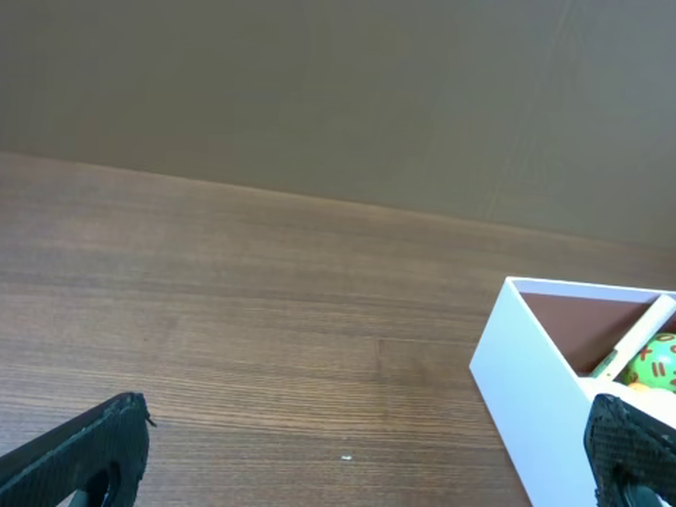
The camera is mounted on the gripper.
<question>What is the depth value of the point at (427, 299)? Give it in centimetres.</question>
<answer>About 45.1 cm.</answer>
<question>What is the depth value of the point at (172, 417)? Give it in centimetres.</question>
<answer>About 29.1 cm.</answer>
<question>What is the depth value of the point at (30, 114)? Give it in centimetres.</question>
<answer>About 56.6 cm.</answer>
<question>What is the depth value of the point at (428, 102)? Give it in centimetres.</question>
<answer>About 56.0 cm.</answer>
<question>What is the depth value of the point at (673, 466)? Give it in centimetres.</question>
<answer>About 6.5 cm.</answer>
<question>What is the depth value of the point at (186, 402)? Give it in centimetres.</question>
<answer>About 30.3 cm.</answer>
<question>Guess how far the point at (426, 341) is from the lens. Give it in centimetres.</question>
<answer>Approximately 39.4 cm.</answer>
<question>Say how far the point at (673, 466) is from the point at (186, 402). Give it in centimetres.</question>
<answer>Straight line: 28.8 cm.</answer>
